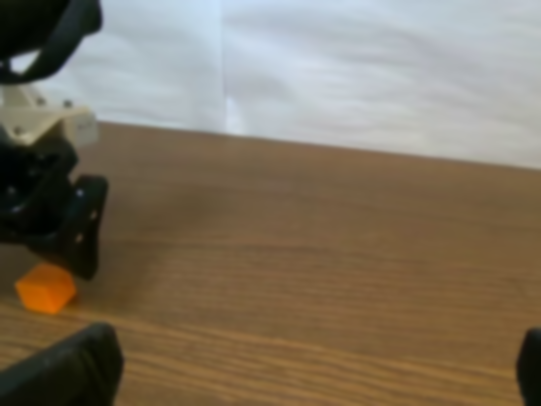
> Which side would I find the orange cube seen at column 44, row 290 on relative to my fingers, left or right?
Left.
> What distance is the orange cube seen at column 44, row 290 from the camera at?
30.9 cm.
